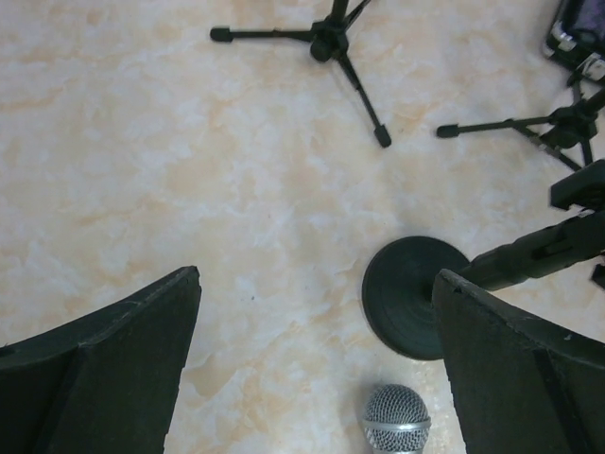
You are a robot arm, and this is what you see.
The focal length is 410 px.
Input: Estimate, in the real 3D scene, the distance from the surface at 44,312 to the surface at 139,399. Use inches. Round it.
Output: Straight line: 11in.
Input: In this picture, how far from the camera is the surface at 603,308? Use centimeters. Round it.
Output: Maybe 38cm.
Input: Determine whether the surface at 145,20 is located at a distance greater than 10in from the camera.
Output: yes
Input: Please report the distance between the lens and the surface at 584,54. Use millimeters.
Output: Around 439mm.
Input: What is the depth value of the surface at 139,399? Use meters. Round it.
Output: Its depth is about 0.10m.
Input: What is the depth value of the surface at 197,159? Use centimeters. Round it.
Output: That's 38cm.
